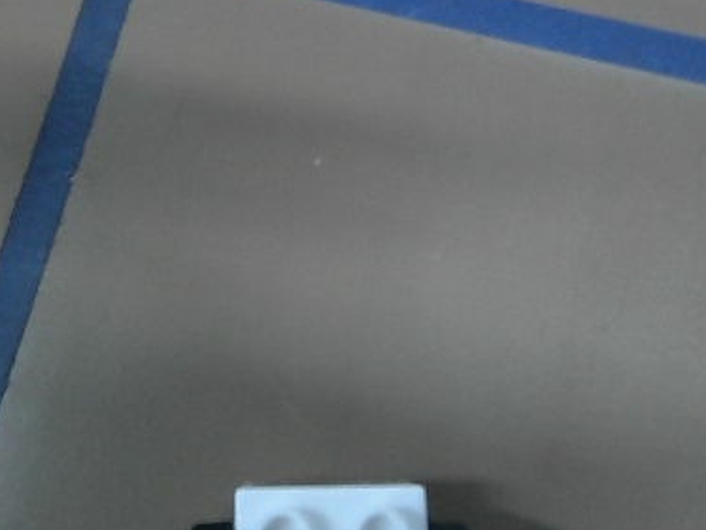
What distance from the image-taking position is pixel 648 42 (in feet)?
0.626

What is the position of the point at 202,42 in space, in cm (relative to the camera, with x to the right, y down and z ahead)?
(-3.2, -4.8, 18.5)

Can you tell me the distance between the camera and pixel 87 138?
0.180 metres

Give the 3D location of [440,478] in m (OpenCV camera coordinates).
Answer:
(0.017, 0.041, 0.170)

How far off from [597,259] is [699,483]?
0.152 feet

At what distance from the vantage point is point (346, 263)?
17.7 centimetres

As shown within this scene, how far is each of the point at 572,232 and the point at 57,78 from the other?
0.368 feet

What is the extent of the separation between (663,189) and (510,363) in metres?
0.048

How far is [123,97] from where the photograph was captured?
18.2 cm

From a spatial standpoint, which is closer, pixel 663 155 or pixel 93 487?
pixel 93 487

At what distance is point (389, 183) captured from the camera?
181 mm

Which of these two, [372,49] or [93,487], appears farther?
[372,49]

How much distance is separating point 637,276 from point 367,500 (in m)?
0.075

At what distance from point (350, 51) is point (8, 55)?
0.241 feet

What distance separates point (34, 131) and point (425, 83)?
0.272ft

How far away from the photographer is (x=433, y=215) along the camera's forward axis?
0.180 metres

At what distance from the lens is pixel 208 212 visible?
0.178 meters

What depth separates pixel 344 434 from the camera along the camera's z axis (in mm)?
170

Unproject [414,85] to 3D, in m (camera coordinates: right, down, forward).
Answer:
(0.013, -0.038, 0.186)

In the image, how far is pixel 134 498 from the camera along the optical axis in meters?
0.165
